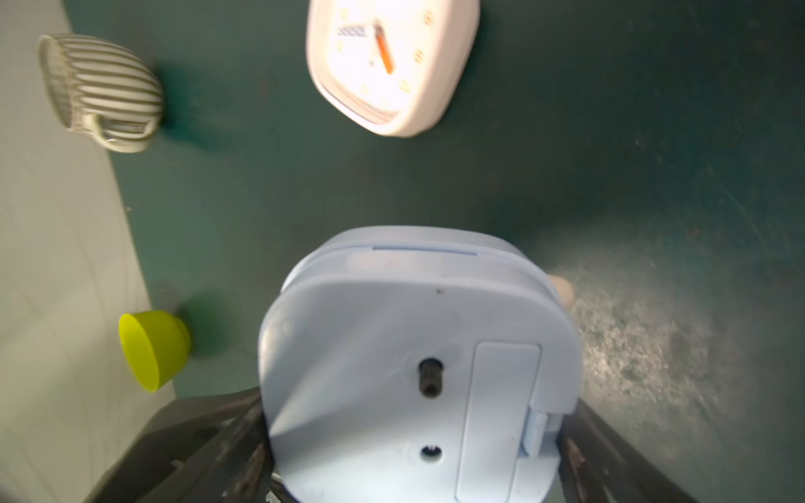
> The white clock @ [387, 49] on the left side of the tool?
yes
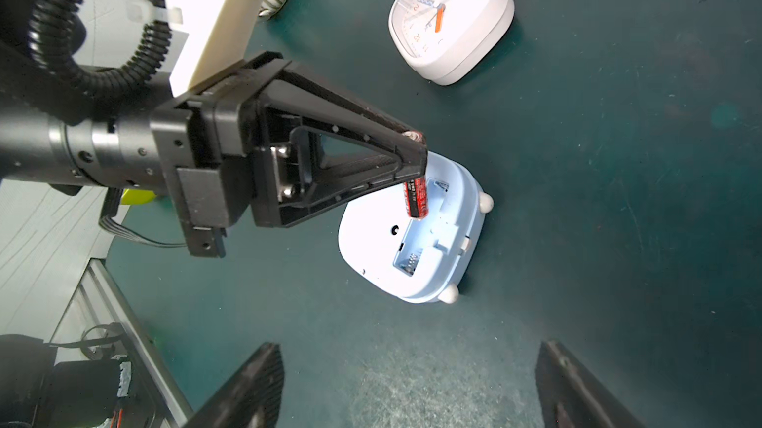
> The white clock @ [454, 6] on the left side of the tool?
no
